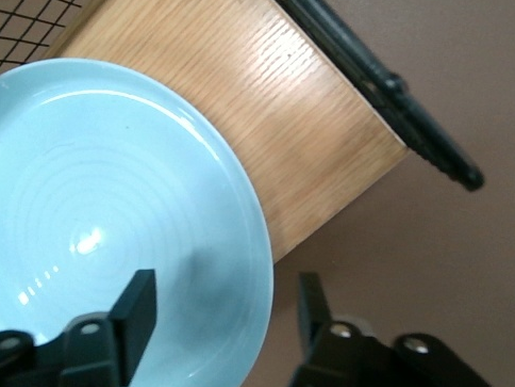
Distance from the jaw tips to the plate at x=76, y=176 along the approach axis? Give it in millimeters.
44 mm
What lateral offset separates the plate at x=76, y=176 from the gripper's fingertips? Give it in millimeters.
left: 78 mm
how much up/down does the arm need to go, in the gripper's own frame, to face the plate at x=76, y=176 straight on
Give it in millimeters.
up: 39 mm
